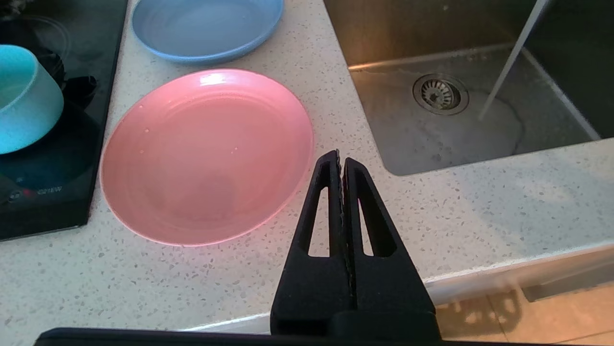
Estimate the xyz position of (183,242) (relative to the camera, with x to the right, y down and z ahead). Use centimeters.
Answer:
(-10.3, 5.2, 25.2)

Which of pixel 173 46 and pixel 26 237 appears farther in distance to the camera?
pixel 173 46

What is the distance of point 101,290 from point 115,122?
18.0cm

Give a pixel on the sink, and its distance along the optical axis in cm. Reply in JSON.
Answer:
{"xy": [512, 131], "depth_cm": 62.1}

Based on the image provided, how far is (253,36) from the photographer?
40.7 cm

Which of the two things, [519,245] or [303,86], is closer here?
[519,245]

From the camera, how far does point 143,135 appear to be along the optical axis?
0.320 metres

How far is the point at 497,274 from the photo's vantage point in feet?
0.924

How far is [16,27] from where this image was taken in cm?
43.1

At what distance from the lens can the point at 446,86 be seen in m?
0.689

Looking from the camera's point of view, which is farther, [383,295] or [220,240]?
[220,240]

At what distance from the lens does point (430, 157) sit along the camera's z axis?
1.926 feet

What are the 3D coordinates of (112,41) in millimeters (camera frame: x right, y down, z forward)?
(-262, -180, 409)

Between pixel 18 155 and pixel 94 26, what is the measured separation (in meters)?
0.213

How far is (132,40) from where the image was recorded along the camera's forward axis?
41.2cm

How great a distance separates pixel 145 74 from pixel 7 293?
258 mm

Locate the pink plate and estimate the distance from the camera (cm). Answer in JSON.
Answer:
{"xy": [206, 153], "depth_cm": 31.7}

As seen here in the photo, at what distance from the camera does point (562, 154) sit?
32.6cm

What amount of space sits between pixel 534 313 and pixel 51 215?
41.09 inches
